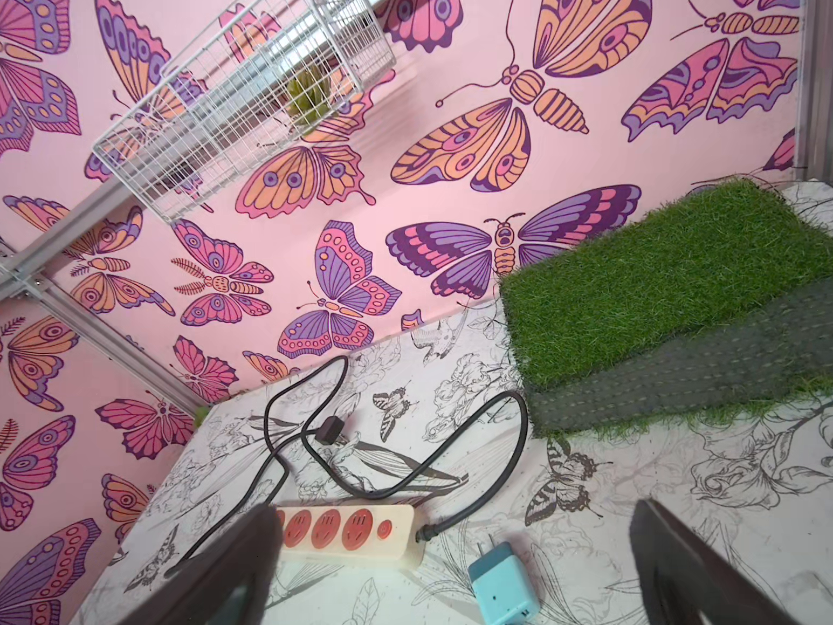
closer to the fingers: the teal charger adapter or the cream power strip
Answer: the teal charger adapter
